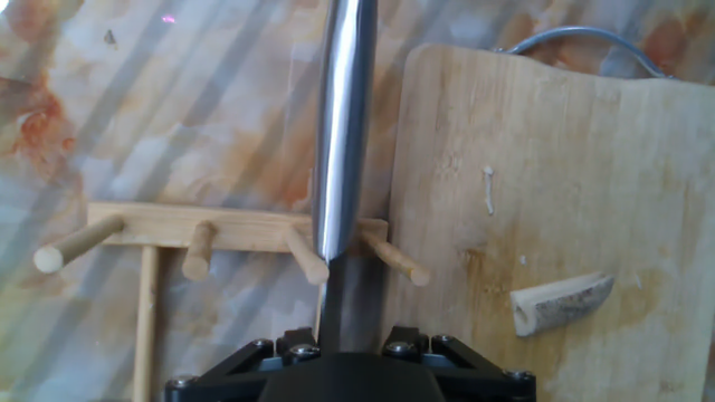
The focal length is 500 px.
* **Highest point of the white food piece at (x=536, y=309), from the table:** 3.8 cm.
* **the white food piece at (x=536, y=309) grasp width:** 2.4 cm.
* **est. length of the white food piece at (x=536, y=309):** 6.0 cm.
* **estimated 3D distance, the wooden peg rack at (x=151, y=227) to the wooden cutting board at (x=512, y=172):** 20.4 cm.
